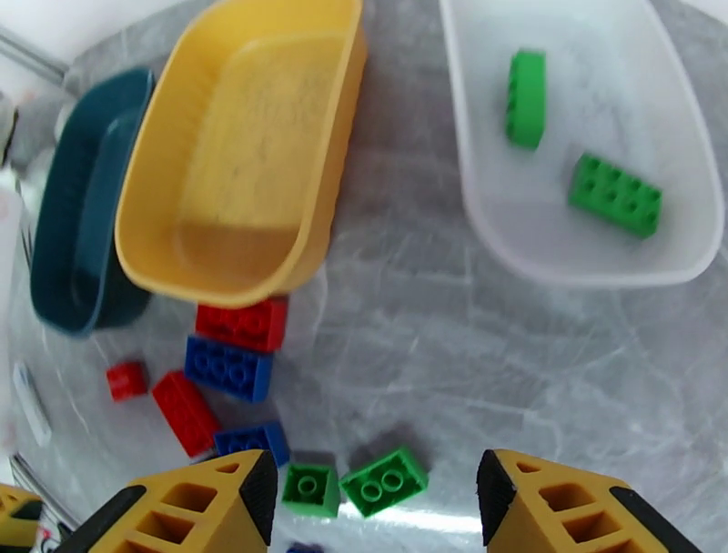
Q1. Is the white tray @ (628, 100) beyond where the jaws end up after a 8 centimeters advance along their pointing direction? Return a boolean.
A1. true

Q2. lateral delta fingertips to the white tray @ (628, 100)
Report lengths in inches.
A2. right by 7.5 inches

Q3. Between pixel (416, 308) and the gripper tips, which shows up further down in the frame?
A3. the gripper tips

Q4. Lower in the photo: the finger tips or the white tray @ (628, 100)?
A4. the finger tips

